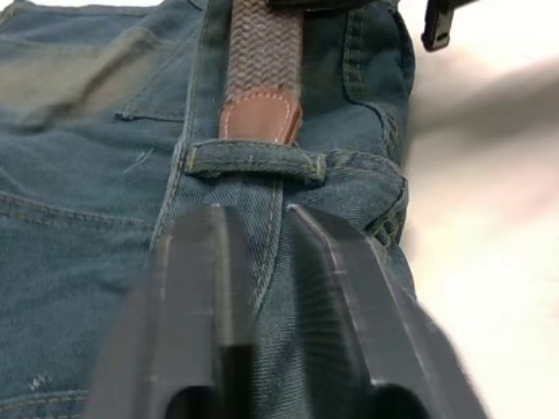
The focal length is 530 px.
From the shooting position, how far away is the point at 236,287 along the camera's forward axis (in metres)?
0.070

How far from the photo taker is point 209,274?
70 millimetres

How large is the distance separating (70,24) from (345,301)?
0.424 metres

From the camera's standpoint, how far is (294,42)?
0.786 ft

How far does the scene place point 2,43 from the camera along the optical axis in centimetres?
40.1

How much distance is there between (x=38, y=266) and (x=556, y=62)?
0.901 ft

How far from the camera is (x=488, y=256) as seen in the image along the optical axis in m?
0.196

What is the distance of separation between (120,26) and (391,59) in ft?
0.770

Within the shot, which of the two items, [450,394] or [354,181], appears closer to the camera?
[450,394]

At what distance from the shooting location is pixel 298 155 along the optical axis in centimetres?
19.2

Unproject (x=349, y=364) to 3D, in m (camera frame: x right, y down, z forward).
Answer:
(0.008, 0.018, 0.062)

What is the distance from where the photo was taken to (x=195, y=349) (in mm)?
60

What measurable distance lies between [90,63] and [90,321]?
228 mm

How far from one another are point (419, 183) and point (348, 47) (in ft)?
0.266

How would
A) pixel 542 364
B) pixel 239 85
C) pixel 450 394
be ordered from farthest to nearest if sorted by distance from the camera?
pixel 239 85
pixel 542 364
pixel 450 394

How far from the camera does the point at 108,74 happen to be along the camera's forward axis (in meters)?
0.336

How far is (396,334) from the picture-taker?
6.5 cm

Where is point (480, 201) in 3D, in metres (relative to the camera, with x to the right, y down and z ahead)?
(0.079, -0.003, 0.218)

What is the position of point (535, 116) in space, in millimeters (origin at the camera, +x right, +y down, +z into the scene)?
(118, -43, 253)

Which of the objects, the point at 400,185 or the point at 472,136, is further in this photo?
the point at 472,136

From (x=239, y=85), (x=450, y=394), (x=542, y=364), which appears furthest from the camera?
(x=239, y=85)

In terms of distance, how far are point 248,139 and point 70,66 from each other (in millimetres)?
210
